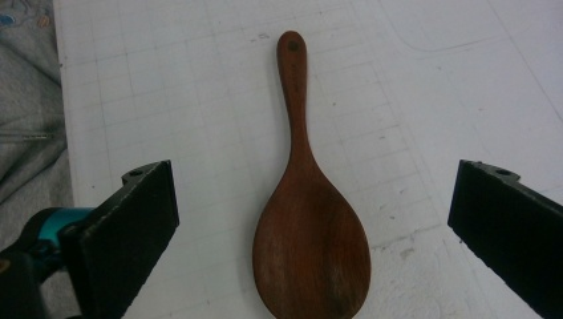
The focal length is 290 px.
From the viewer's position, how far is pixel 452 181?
207 mm

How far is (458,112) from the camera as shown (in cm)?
22.4

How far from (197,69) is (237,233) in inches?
5.11

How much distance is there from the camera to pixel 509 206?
7.1 centimetres

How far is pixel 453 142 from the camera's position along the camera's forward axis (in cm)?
21.7

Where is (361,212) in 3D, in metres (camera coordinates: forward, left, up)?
(0.199, -0.056, -0.036)

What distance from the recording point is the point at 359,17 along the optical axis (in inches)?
9.65

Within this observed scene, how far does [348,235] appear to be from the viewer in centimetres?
18.2

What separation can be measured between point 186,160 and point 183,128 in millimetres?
25

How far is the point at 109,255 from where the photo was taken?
0.057 meters

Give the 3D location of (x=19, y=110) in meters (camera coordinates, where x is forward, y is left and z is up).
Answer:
(0.282, 0.258, 0.048)

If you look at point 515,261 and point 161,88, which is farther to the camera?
point 161,88

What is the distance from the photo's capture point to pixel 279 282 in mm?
172

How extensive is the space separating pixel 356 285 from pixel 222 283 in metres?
0.083

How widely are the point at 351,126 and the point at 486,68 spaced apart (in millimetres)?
128

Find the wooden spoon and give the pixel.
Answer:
[308,225]

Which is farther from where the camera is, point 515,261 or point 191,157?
point 191,157

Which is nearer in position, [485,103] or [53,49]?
[485,103]
